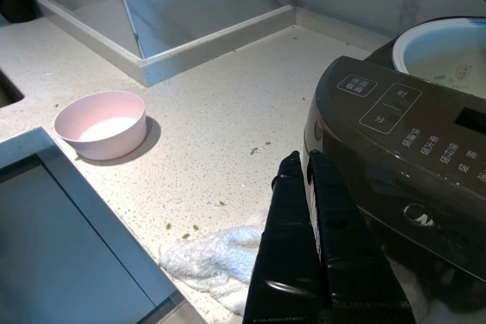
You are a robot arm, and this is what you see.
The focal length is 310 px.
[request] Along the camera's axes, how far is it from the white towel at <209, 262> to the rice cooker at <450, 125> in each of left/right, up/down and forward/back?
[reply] Right: 6.4 inches / up: 4.3 inches / back: 5.2 inches
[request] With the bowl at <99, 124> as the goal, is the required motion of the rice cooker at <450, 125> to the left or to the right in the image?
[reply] Left
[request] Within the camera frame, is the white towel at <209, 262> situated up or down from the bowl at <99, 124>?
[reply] Down
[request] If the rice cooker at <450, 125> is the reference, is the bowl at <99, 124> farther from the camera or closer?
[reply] Farther
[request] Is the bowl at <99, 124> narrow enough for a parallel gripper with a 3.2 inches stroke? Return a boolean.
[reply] False
